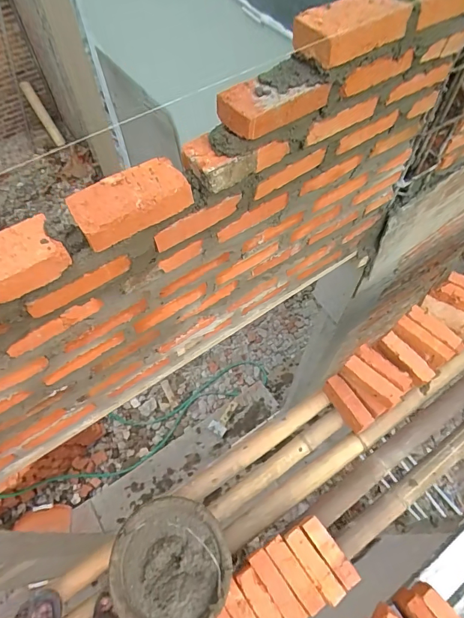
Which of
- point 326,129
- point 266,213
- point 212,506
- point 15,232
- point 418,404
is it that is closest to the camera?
point 15,232

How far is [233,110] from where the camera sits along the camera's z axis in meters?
0.542

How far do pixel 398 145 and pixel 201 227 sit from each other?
487mm

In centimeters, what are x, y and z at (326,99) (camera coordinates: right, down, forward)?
(14.0, -30.8, 58.6)

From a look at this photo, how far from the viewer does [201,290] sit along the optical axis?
0.807 metres

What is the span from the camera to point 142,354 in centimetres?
87.9

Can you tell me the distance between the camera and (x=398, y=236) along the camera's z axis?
1233mm

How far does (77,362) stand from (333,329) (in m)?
1.231

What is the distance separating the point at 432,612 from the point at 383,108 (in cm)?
109.1

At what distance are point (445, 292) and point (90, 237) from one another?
1.129 metres

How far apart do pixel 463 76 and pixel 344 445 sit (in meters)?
0.963

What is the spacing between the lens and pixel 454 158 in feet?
3.567

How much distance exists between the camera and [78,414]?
0.905 meters

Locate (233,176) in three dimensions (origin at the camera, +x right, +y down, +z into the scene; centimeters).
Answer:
(0.3, -19.8, 59.8)

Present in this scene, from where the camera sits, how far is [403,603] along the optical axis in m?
0.996

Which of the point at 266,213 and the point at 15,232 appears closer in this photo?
the point at 15,232

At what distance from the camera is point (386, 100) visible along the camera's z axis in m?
0.681

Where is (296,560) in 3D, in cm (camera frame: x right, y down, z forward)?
(14.9, 57.9, 99.0)

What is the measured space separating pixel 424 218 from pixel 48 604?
145.6cm

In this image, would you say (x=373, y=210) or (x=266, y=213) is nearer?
(x=266, y=213)

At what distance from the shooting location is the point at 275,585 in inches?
38.29

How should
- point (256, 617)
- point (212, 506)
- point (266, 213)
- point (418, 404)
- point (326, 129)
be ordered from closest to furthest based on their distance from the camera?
point (326, 129), point (266, 213), point (256, 617), point (212, 506), point (418, 404)

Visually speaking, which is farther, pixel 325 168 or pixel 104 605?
pixel 104 605
